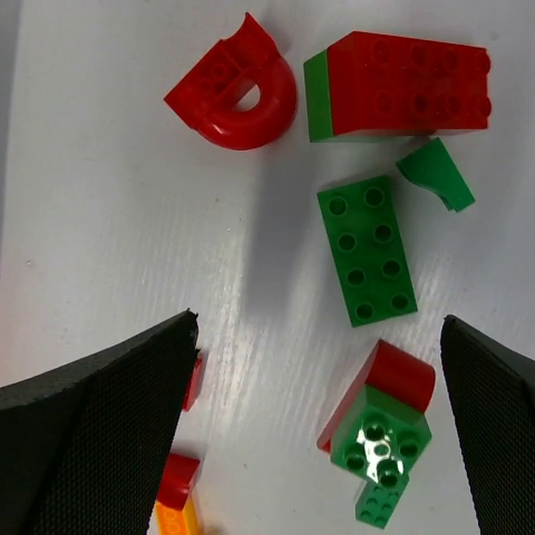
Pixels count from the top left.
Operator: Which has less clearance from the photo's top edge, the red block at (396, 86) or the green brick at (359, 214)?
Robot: the red block
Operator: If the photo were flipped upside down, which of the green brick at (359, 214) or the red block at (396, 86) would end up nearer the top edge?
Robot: the green brick
